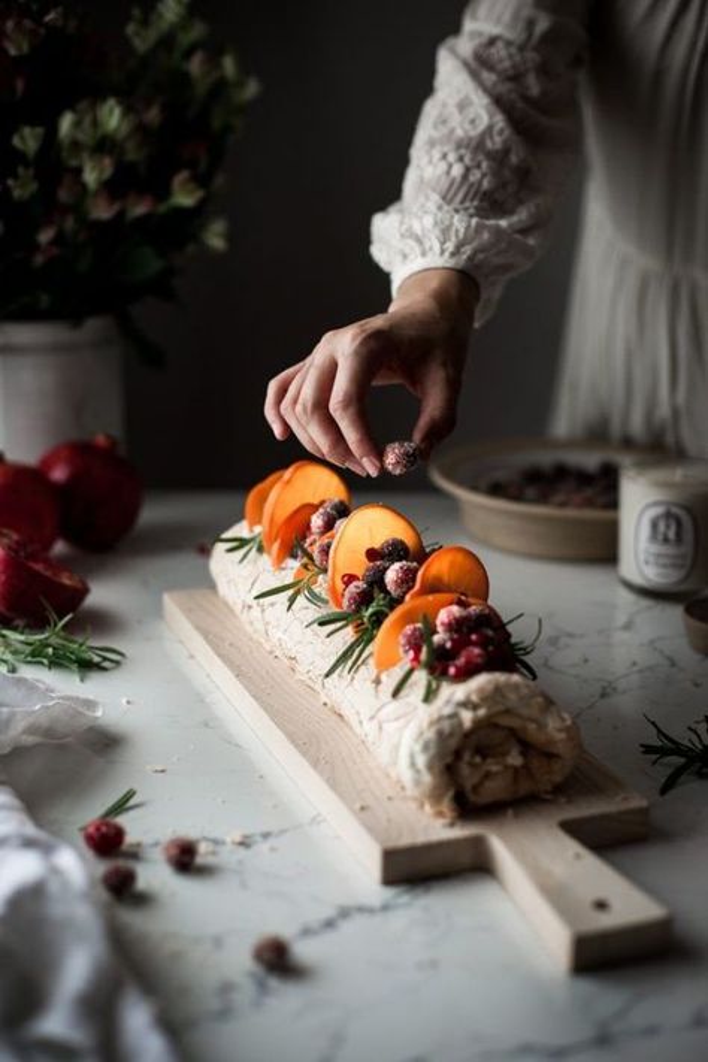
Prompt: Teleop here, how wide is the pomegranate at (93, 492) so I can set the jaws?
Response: 0.09 m

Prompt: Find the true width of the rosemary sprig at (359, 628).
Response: 0.03 m

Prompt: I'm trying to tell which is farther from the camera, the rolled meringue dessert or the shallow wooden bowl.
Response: The shallow wooden bowl

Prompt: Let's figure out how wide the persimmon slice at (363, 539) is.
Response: 0.06 m

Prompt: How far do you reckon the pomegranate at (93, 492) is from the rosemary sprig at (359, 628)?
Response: 0.44 m

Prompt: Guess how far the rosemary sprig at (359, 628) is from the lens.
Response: 1.24 m

